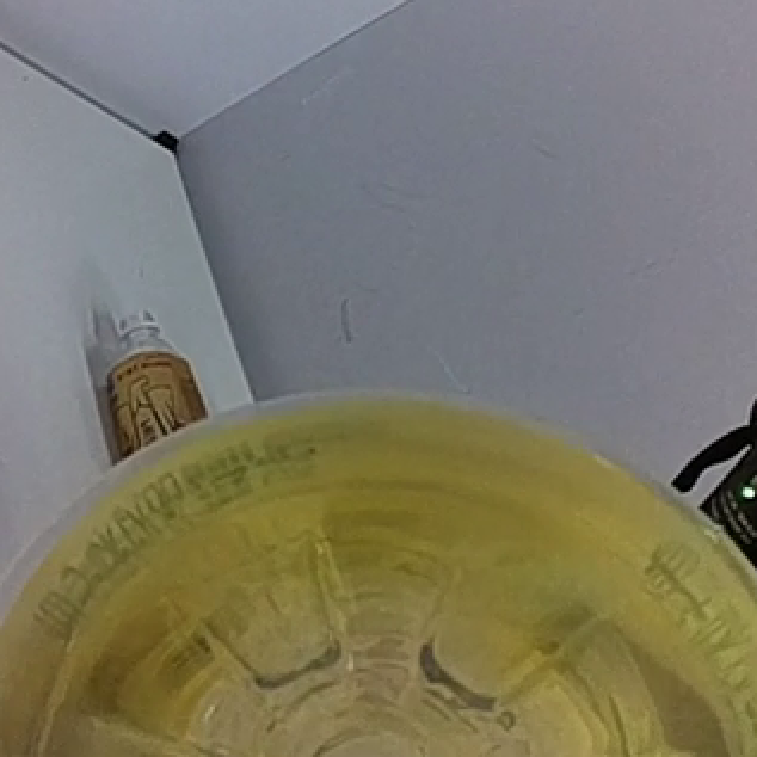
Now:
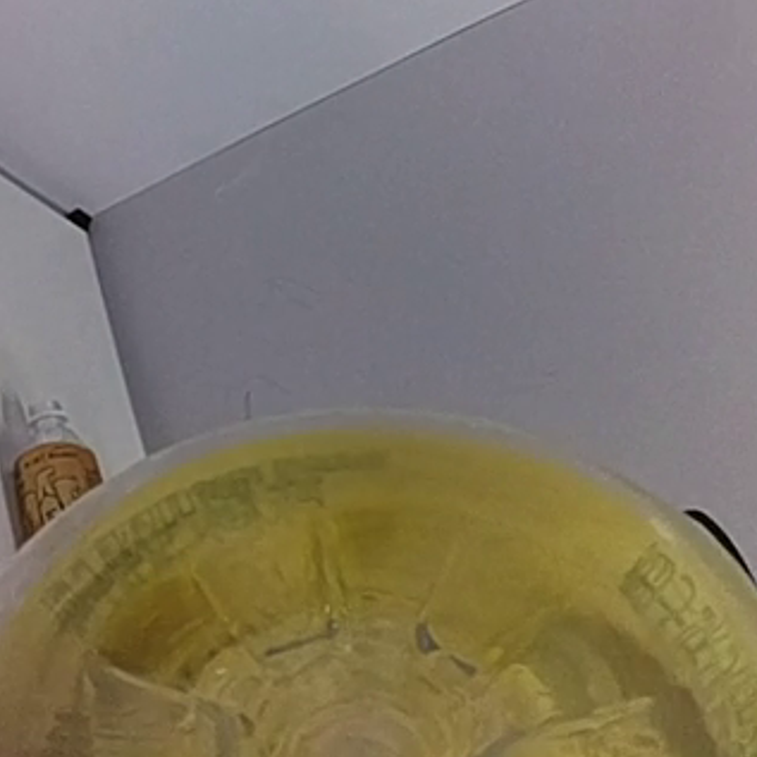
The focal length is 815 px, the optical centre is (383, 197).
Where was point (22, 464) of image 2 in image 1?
[115, 377]
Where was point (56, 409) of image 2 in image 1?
[147, 320]
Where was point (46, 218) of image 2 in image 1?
[133, 141]
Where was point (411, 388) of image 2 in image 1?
[509, 286]
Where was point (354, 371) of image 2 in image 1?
[451, 272]
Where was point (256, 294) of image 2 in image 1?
[348, 202]
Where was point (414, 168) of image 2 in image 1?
[500, 65]
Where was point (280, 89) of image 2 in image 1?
out of view
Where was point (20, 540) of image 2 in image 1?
[114, 454]
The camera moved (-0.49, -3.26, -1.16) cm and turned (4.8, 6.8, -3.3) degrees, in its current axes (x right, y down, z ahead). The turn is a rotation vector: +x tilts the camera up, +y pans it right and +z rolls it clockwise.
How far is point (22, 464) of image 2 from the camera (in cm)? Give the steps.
Match in image 1: (115, 377)
Lens distortion: too large to triangulate
Estimated depth ≈ 53.7 cm
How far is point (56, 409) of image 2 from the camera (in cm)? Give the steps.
Match in image 1: (147, 320)
Lens distortion: too large to triangulate
Estimated depth ≈ 58.5 cm
